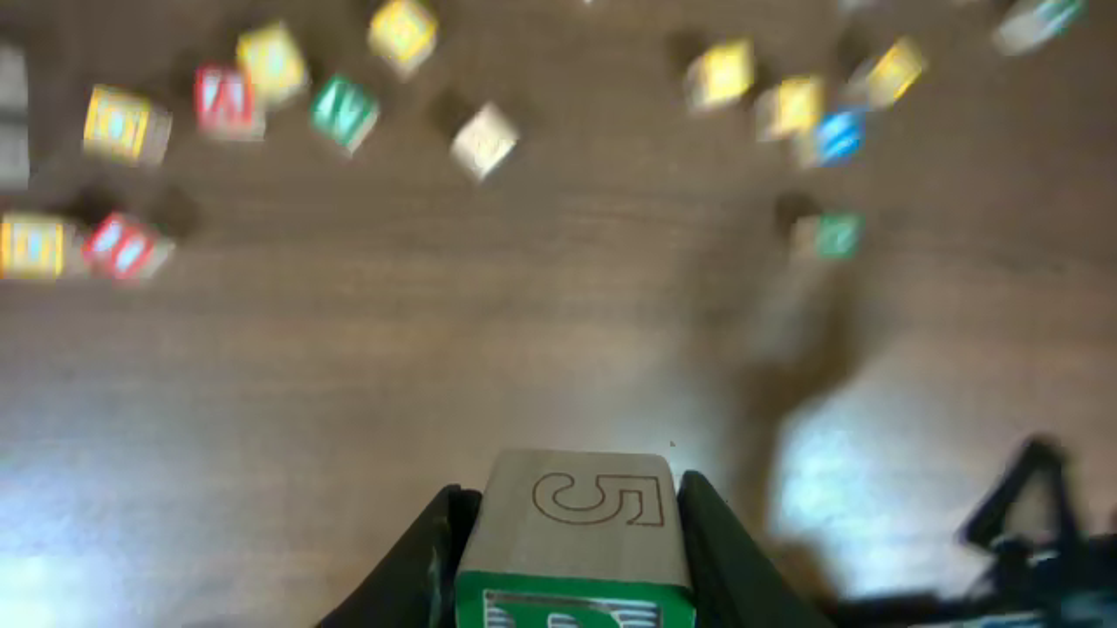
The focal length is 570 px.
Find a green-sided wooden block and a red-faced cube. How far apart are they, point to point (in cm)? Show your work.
Green-sided wooden block: at (346, 110), depth ≈ 35.8 cm
Red-faced cube: at (231, 114), depth ≈ 34.5 cm
Offset across the image ≈ 6.6 cm
Depth offset = 35.8 - 34.5 = 1.3 cm
Straight-line distance = sqrt(offset across the image^2 + depth offset^2) = sqrt(6.6^2 + 1.3^2) = 6.7 cm
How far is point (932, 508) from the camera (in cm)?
51.9
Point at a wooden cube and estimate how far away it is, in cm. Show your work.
Pixel: (576, 555)
Opposite edges: (470, 539), (681, 539)
Span in pixels = 681 - 470 = 211 px
Real span ≈ 2.8 cm
Distance = focal length * real span / span in pixels = 570 * 2.8 / 211 = 7.6 cm
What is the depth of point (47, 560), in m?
0.379
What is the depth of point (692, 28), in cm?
42.6
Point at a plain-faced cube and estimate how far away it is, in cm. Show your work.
Pixel: (486, 138)
Opposite edges: (467, 124), (503, 160)
Span in pixels = sqrt((503 - 467)^2 + (160 - 124)^2) = 51 px
Real span ≈ 3.3 cm
Distance = focal length * real span / span in pixels = 570 * 3.3 / 51 = 36.9 cm
